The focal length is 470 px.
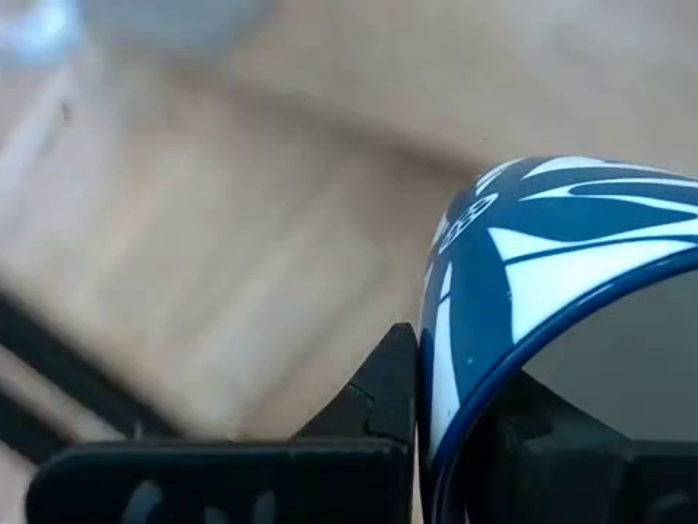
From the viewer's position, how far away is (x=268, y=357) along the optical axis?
0.976 feet

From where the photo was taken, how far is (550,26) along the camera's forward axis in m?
0.208

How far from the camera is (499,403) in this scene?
0.066 m

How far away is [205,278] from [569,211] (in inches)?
9.74

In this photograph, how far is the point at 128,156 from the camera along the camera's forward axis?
284mm

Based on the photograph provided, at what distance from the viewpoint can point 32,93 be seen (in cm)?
28.4

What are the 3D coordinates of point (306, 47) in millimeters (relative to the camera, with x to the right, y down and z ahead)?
(-19, -99, 221)

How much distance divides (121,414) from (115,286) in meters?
0.083

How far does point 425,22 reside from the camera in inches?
8.42

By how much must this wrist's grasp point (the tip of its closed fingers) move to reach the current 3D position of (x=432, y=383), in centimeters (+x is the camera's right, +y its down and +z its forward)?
(-0.7, 0.0, -3.2)

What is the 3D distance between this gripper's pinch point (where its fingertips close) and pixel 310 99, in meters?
0.157

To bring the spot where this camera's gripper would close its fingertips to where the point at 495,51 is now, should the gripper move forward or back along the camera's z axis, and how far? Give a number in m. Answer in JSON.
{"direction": "forward", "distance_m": 0.105}

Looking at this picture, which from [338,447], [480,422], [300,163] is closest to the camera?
[338,447]

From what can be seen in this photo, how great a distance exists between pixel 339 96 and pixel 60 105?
17.0 cm

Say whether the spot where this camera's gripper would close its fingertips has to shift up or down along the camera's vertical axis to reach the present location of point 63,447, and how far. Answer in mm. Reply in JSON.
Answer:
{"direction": "down", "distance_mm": 97}

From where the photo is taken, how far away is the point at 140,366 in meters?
0.308

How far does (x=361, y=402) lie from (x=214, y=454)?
0.035 meters

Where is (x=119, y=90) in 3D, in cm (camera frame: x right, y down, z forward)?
(-12.8, -9.6, 27.8)

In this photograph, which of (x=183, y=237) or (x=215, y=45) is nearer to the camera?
(x=215, y=45)

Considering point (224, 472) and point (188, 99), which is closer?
point (224, 472)

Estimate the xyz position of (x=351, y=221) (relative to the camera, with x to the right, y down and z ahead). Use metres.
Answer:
(0.002, -0.023, 0.277)

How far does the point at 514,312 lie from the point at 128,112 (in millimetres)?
276

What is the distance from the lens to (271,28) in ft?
0.727

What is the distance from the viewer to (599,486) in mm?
38

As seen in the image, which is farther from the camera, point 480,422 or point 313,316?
point 313,316

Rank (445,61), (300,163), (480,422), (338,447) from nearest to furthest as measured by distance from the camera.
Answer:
1. (338,447)
2. (480,422)
3. (445,61)
4. (300,163)

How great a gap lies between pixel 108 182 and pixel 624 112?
28.2 centimetres
